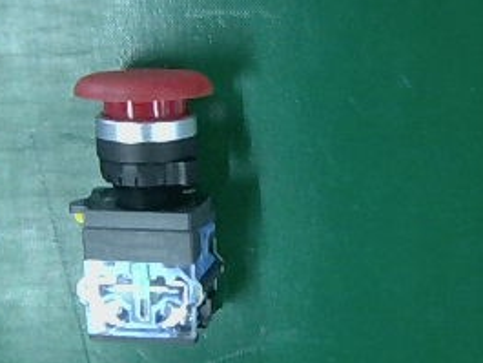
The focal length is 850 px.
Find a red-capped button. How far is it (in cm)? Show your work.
Pixel: (137, 93)
Edge pixels: (77, 95), (206, 95)
Size in pixels = 206 - 77 = 129 px
Physical size ≈ 4.0 cm
Distance from the camera = focal length · physical size / size in pixels = 850 · 4.0 / 129 = 26.4 cm
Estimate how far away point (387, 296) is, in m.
0.273
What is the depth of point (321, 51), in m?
0.263
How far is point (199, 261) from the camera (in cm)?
25.6
